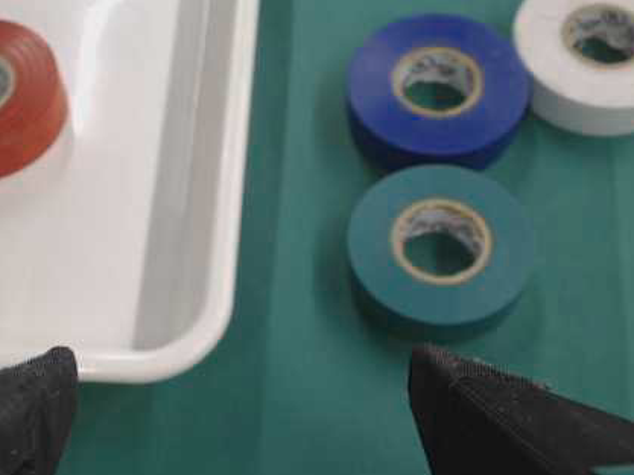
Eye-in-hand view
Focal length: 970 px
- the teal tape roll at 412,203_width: 0.07 m
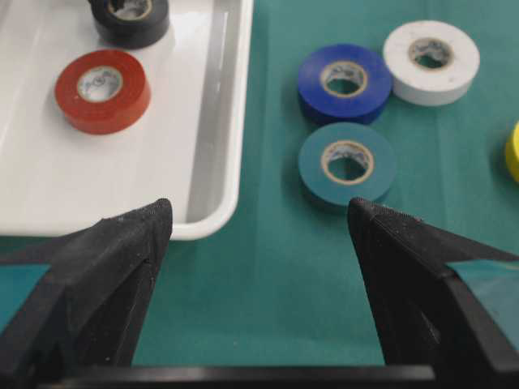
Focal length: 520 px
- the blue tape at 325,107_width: 0.07 m
